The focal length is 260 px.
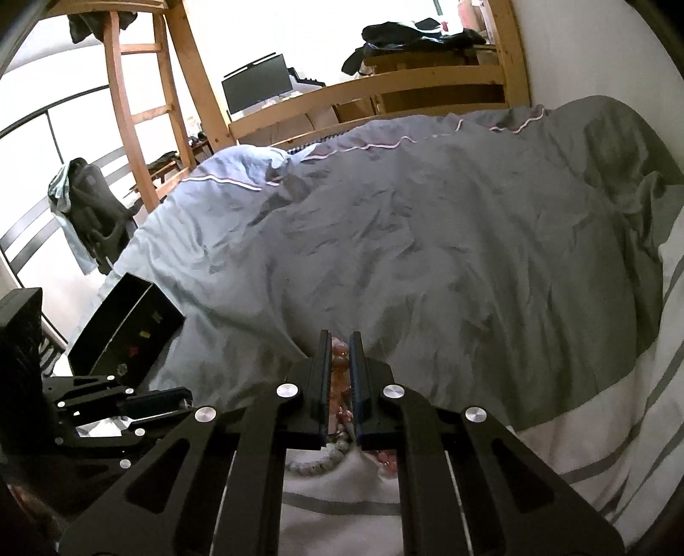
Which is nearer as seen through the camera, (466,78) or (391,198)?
(391,198)

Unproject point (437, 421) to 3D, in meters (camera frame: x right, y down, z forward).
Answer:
(0.028, 0.042, 0.065)

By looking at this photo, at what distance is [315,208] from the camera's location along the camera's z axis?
373 millimetres

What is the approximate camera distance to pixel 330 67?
1.515 meters

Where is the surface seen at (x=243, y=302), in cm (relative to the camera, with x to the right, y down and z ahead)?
(-9.7, 2.4, 24.7)

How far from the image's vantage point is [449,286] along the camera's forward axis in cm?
20.1

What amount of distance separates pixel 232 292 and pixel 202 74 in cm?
88.9

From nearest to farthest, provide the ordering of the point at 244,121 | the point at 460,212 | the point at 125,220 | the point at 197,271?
the point at 460,212 < the point at 197,271 < the point at 244,121 < the point at 125,220

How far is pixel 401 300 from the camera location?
20.8 centimetres

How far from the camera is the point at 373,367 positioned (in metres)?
0.094

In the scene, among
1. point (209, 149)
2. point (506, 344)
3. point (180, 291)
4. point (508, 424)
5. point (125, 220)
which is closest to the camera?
point (508, 424)

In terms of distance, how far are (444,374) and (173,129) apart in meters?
1.085

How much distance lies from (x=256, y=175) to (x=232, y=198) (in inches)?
4.00

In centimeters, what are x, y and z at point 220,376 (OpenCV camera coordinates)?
(-11.0, 8.9, 21.1)

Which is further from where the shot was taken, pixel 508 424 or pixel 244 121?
pixel 244 121

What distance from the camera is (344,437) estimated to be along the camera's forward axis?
0.148 meters

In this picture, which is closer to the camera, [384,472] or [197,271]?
[384,472]

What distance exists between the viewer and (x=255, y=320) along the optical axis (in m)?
0.224

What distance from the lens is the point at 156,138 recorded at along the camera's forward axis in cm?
184.1

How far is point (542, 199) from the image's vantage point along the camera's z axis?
195 millimetres

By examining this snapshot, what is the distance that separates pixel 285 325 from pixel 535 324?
7.93 inches

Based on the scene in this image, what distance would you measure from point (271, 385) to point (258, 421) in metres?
0.146

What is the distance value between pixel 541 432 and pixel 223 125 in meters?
1.069
